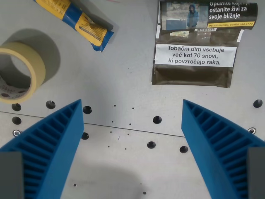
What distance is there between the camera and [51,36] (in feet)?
1.416

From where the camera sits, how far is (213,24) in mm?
393

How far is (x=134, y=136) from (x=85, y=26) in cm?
23.7

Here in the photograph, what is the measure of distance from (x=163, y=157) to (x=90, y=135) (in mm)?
161

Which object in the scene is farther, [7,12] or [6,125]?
[6,125]

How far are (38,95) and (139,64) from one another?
0.200m

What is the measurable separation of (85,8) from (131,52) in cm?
10.4

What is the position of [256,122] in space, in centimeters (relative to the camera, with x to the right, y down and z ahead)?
(24.3, 4.1, 50.1)

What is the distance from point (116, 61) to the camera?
1.480 ft

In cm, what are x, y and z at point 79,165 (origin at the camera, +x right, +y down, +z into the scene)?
(-11.8, 13.8, 54.6)

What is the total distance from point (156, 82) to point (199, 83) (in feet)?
0.257

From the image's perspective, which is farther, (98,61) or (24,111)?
(24,111)

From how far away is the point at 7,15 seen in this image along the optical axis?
41.7cm

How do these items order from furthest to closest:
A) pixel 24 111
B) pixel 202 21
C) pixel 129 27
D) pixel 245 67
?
1. pixel 24 111
2. pixel 245 67
3. pixel 129 27
4. pixel 202 21

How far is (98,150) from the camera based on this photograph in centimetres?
53.0

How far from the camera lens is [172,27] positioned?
15.93 inches

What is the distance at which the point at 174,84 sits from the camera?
46.3 cm

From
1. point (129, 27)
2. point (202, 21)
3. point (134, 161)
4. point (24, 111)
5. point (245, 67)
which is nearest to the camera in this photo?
point (202, 21)

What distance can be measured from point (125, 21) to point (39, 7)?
0.142 m

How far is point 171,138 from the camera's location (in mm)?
517

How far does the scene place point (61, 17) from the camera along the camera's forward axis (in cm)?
39.0

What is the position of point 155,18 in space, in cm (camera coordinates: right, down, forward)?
(3.7, -14.0, 42.0)

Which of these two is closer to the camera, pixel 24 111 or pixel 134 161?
pixel 24 111
